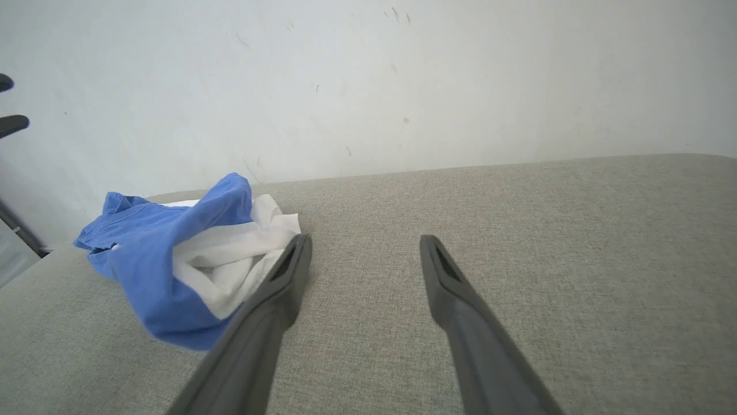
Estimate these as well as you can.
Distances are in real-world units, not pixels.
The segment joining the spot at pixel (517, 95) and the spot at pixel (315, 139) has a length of 369 mm.
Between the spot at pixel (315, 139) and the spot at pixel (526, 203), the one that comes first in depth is the spot at pixel (526, 203).
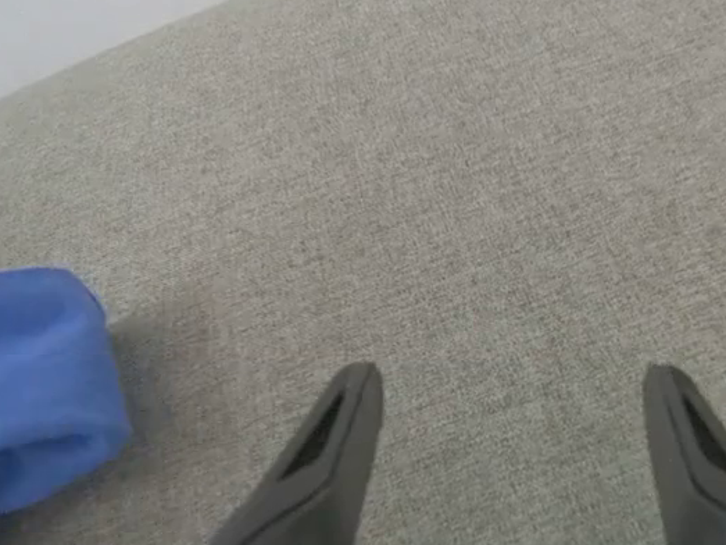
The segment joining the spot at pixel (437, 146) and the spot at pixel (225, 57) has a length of 124 mm.
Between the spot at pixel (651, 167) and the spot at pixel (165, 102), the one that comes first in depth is the spot at pixel (651, 167).
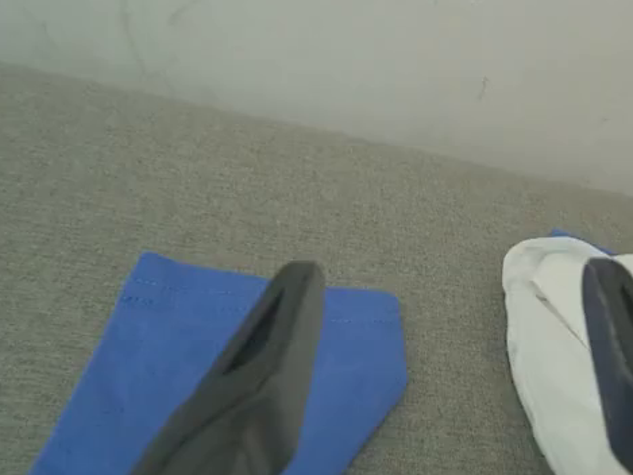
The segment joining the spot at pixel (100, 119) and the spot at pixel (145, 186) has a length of 69 mm.
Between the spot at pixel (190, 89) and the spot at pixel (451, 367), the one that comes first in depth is the spot at pixel (451, 367).
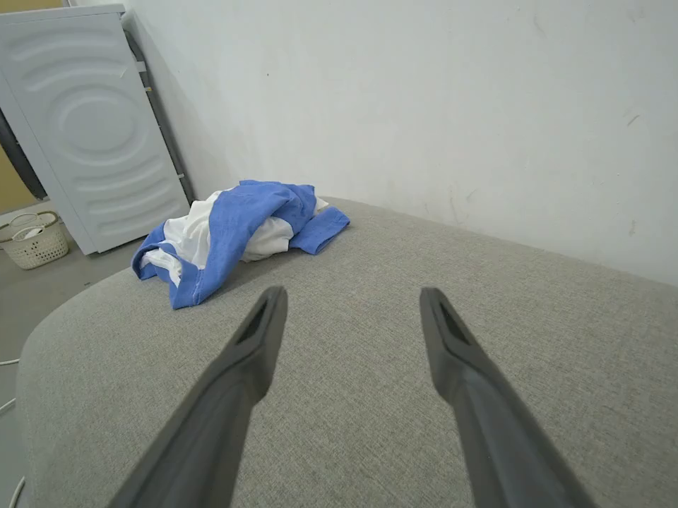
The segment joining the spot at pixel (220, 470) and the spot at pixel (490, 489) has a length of 48 mm.
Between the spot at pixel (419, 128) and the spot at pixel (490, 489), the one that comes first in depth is the spot at pixel (490, 489).
